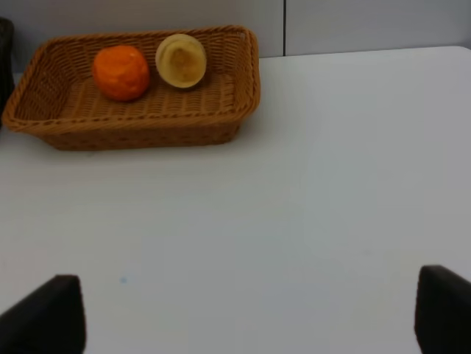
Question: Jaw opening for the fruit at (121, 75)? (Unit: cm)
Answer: 6.8 cm, roughly.

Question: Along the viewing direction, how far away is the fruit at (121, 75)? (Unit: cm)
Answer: Approximately 54.7 cm.

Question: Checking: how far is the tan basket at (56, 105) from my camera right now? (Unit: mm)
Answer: That's 580 mm.

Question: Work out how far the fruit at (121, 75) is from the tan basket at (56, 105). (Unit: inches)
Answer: ~4.1 in

